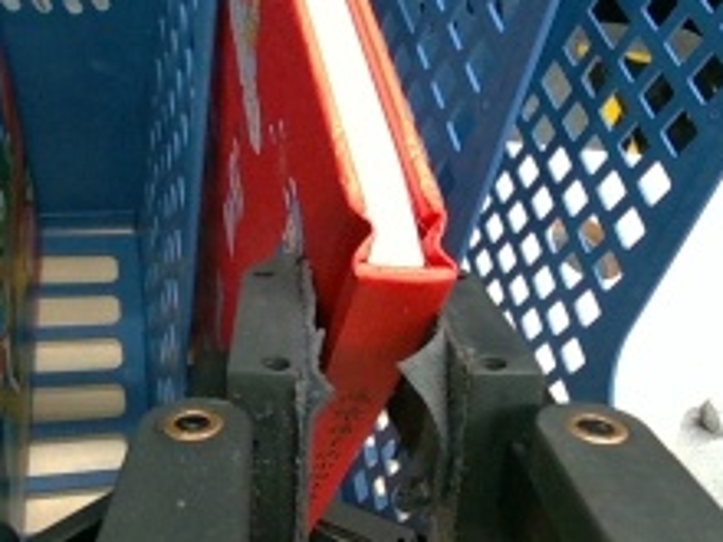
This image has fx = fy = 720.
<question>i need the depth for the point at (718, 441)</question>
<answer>40.6 cm</answer>
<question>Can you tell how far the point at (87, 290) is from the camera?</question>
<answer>34.0 cm</answer>
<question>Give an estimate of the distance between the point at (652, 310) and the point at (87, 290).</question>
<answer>32.7 cm</answer>
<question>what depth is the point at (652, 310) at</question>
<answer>44.7 cm</answer>
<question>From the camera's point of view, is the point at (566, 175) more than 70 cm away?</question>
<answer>no</answer>
